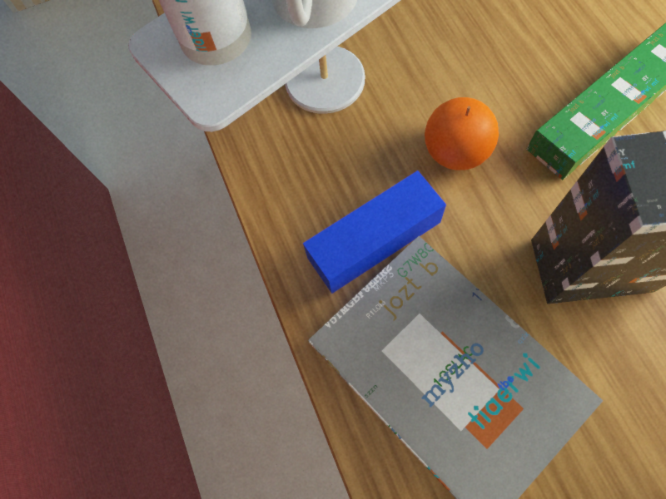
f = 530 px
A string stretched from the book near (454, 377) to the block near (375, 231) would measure thirteen centimetres.
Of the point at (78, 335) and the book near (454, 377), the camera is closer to the book near (454, 377).
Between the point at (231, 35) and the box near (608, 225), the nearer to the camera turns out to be the box near (608, 225).
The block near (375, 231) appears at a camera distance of forty-three centimetres.
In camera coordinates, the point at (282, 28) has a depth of forty centimetres.
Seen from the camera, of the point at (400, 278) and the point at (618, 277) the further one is the point at (400, 278).
